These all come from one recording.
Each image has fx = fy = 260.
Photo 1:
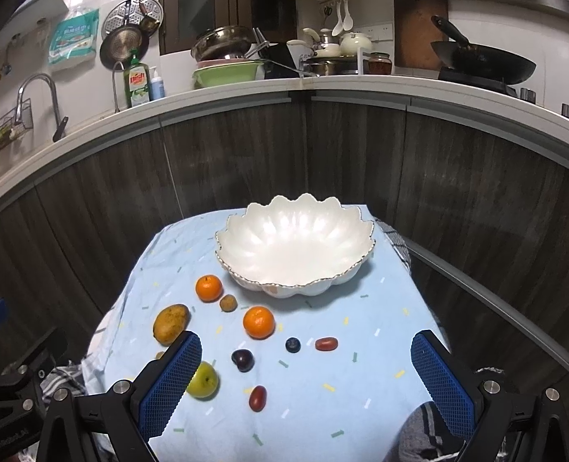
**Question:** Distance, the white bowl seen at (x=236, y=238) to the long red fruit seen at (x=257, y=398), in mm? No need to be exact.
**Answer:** 312 mm

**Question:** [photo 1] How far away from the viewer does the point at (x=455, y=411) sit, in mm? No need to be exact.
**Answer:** 53 mm

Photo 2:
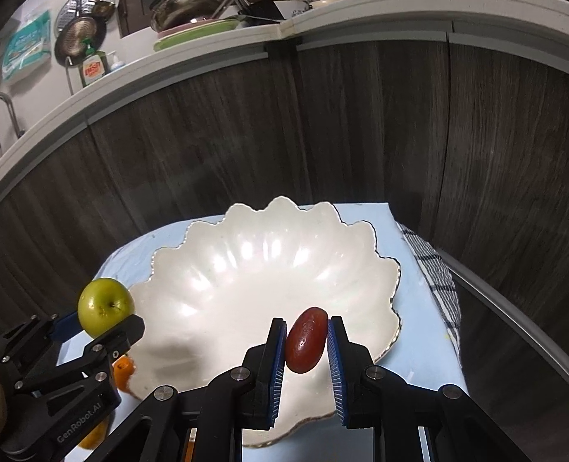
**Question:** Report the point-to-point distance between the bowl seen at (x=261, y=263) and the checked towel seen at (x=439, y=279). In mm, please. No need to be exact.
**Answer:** 223 mm

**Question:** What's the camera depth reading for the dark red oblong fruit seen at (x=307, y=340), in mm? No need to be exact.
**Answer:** 100 mm

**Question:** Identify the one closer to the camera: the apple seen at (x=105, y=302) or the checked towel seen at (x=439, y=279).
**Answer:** The apple

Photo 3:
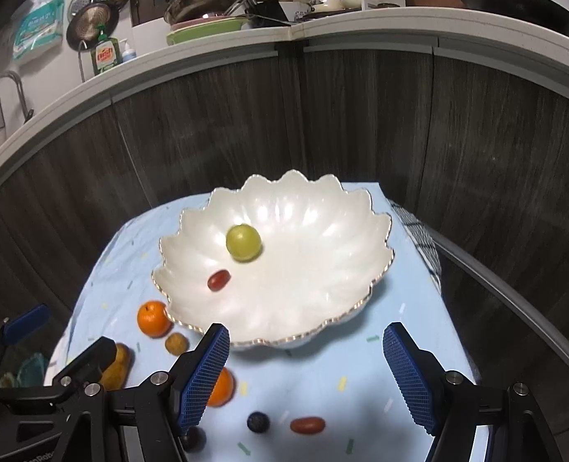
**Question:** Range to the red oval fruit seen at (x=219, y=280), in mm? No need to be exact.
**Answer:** 307 mm

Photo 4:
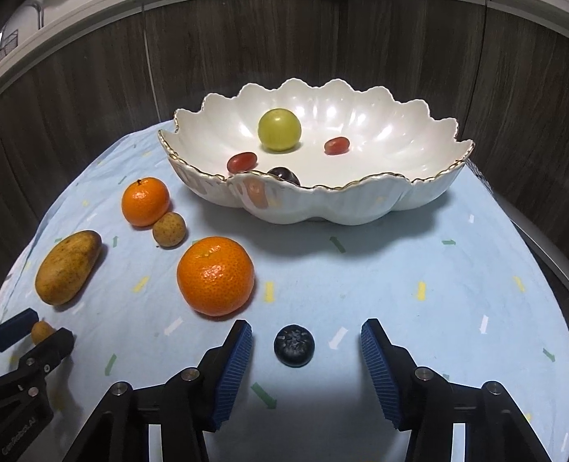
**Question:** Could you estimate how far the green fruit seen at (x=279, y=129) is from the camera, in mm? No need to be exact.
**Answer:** 251 mm

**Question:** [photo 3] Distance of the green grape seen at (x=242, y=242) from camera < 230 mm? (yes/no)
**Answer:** No

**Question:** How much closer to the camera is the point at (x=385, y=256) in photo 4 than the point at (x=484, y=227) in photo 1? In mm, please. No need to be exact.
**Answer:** 217 mm

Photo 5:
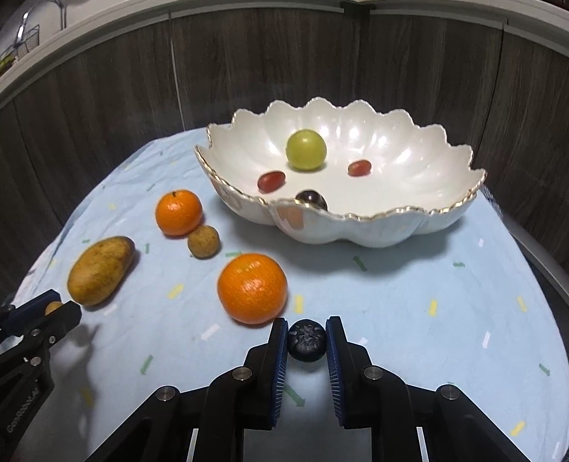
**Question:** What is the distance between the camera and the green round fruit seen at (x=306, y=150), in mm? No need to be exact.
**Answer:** 271 mm

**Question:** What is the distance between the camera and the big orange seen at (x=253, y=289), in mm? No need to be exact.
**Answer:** 142 mm

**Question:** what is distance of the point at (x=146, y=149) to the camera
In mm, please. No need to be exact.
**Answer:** 407 mm

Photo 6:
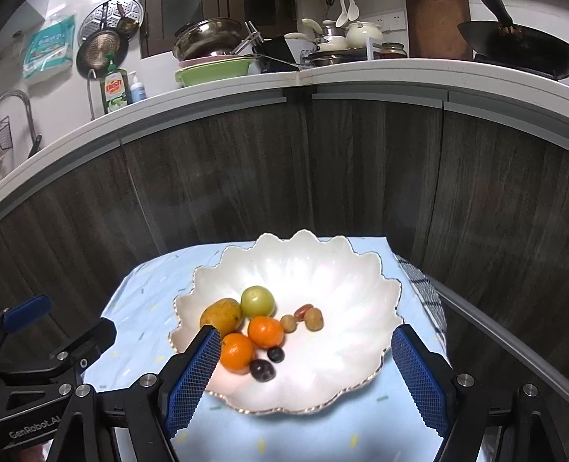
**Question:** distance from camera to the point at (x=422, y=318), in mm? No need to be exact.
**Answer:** 291 mm

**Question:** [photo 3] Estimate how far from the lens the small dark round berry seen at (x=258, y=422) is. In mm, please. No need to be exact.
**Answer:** 175 mm

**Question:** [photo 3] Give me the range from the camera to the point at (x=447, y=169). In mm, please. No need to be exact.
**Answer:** 334 mm

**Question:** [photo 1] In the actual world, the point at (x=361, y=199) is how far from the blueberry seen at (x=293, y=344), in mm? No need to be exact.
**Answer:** 488 mm

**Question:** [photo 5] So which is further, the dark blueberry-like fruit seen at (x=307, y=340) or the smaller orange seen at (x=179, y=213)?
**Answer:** The smaller orange

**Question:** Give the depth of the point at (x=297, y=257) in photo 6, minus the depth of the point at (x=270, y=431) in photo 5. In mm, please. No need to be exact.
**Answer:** 296 mm

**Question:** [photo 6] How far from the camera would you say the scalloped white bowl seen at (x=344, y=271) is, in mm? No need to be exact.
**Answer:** 360 mm

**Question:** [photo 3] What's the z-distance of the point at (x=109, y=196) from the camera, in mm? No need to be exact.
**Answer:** 489 mm

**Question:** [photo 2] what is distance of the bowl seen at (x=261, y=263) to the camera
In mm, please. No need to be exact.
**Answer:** 326 mm

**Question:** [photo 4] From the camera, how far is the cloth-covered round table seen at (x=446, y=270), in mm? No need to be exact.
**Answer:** 150 mm

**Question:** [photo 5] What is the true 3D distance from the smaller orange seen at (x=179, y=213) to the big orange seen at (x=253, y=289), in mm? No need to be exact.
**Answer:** 115 mm

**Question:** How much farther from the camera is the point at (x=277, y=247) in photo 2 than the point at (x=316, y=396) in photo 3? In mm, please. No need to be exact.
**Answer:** 129 mm

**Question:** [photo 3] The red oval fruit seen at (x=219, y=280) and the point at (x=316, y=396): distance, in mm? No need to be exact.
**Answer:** 180 mm

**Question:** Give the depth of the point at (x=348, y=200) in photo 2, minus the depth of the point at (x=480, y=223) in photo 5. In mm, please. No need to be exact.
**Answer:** 329 mm

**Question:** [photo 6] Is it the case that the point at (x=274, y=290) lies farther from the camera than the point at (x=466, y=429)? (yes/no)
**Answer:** Yes

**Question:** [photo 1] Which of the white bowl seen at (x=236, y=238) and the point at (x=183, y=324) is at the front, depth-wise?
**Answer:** The point at (x=183, y=324)

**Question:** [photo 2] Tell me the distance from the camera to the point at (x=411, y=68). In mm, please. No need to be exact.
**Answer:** 251 mm

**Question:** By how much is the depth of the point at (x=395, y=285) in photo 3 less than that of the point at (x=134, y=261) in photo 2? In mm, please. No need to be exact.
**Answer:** 130 mm

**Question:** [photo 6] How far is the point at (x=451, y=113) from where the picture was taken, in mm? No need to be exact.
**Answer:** 280 mm

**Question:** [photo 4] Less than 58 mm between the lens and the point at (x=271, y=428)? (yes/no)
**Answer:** No

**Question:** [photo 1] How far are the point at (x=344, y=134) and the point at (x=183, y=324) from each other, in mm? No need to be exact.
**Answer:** 597 mm

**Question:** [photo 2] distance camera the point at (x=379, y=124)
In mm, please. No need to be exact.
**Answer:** 357 mm

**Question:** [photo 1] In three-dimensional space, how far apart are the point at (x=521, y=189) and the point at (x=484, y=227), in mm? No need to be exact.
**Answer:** 116 mm

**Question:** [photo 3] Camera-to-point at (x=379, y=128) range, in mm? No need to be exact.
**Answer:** 430 mm

